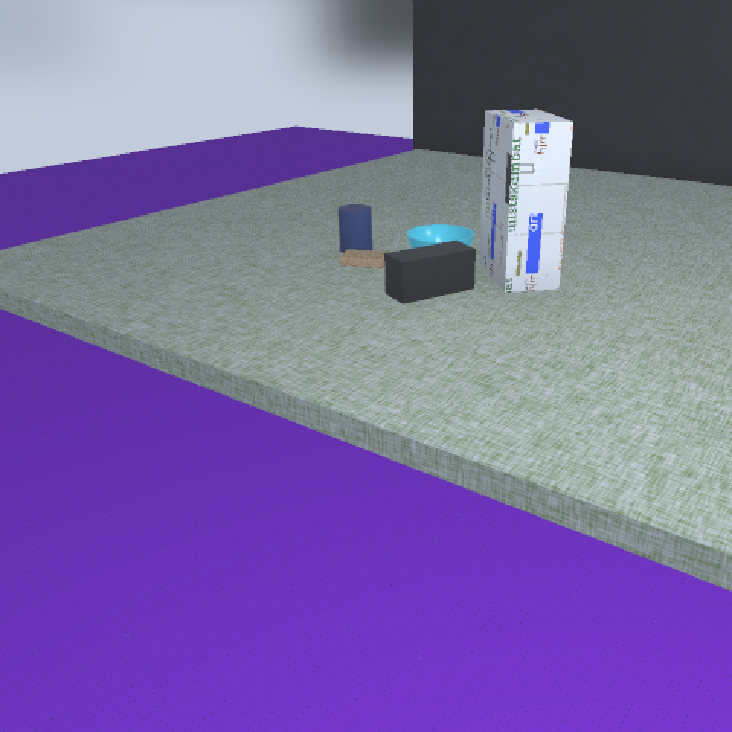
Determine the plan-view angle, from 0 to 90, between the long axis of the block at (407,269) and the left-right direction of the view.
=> 28°
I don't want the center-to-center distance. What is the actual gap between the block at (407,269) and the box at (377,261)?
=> 0.083 m
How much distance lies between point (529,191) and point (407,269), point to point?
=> 0.160 m
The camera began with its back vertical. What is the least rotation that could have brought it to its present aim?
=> 26°
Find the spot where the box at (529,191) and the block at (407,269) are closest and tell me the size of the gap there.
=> 0.031 m
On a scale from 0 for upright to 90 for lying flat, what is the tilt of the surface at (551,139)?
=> 0°
